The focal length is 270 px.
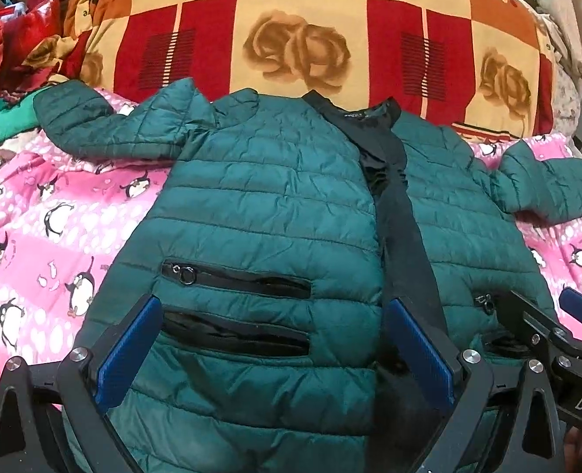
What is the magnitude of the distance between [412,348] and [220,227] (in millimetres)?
171

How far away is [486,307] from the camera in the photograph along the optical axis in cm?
19.0

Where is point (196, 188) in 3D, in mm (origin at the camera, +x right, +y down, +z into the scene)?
(-89, -46, 242)

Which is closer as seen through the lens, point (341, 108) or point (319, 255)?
point (319, 255)

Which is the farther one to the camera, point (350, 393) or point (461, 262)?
point (461, 262)

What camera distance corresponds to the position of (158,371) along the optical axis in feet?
0.46

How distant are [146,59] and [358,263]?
55.5cm

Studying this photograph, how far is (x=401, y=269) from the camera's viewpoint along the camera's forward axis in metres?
0.21

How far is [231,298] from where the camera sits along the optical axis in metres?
0.18

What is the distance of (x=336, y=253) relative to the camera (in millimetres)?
210

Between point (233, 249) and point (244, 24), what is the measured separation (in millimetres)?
455

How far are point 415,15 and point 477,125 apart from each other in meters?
0.27

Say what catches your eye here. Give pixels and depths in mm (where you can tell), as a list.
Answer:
- pink penguin bedspread (27, 246)
- dark green quilted jacket (260, 219): 225 mm

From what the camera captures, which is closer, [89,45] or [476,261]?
[476,261]

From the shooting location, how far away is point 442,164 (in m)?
0.35

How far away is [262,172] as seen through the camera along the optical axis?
265 millimetres

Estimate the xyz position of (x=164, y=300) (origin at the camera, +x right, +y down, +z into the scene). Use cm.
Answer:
(-8.7, 4.5, 17.0)

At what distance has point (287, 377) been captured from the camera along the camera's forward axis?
144 mm
